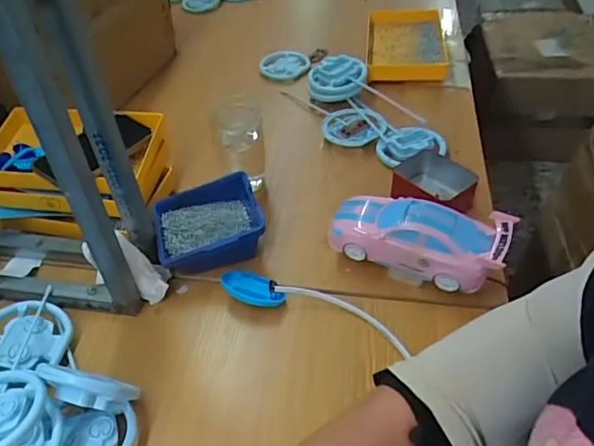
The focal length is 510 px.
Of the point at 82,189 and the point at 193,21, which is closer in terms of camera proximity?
the point at 82,189

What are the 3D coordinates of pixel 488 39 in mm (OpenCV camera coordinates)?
(543, -522, 1515)

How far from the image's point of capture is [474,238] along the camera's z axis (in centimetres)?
58.7

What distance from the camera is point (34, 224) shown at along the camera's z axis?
679 mm

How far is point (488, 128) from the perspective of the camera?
1.500 metres

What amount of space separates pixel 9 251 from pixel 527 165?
1.528m

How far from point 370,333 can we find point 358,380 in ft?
0.193

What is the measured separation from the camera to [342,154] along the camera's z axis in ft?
2.594

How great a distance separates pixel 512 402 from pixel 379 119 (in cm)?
54.7

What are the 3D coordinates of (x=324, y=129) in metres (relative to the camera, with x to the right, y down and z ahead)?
(0.042, -0.145, 0.803)

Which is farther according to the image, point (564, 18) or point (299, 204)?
point (564, 18)

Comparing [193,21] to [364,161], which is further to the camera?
[193,21]

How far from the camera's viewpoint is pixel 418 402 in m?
0.346

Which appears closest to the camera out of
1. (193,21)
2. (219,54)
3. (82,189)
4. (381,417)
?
(381,417)

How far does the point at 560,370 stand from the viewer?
0.329m

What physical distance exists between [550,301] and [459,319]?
257 millimetres

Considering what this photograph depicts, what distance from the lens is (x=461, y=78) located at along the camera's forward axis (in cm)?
90.4

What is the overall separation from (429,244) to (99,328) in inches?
15.99

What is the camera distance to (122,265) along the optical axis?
0.577 m

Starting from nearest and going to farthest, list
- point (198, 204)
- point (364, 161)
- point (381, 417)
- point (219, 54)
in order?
point (381, 417), point (198, 204), point (364, 161), point (219, 54)

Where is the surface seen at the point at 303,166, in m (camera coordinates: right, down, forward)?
(0.008, -0.085, 0.779)

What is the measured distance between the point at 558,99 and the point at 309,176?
1059 mm

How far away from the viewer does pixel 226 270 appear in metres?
0.651
